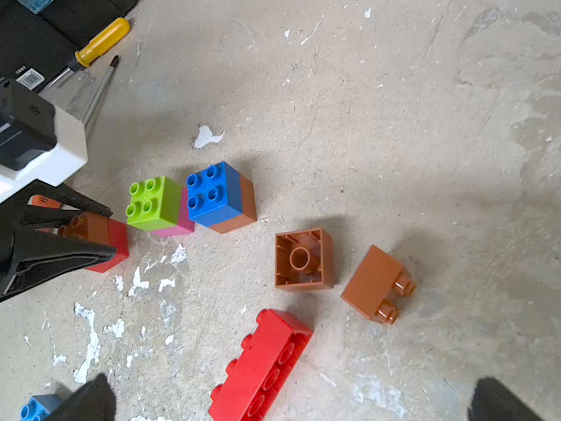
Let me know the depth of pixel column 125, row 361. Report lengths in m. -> 0.289
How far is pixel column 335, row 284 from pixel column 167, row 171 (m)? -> 0.184
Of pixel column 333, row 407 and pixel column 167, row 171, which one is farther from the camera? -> pixel column 167, row 171
